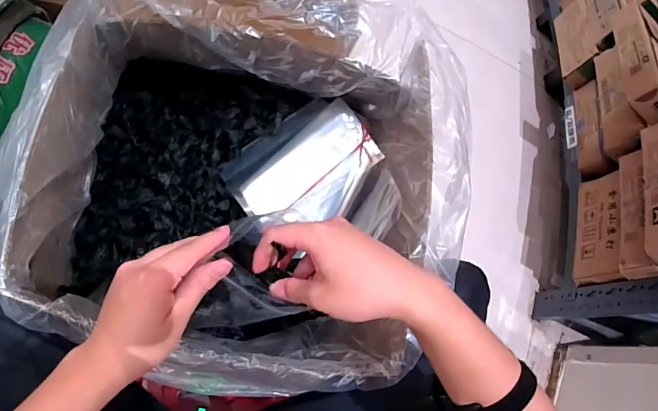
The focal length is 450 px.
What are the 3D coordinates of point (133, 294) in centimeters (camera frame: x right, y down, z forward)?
(-13.4, 6.1, 28.3)

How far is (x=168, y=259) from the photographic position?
1.006ft

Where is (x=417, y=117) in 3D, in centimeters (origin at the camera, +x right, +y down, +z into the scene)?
(11.9, -11.5, 56.7)

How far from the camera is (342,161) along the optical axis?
695 millimetres

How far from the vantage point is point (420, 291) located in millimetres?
316

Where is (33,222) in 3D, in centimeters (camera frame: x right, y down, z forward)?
(-33.6, 0.9, 43.3)

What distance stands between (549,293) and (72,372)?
129.5cm

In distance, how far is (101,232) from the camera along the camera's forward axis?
643mm

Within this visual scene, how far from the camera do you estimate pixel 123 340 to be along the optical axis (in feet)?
0.917

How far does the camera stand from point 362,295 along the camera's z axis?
31.8cm

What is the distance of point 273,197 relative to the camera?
672mm

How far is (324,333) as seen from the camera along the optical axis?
0.601m

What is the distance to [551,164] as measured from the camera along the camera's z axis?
4.653 ft
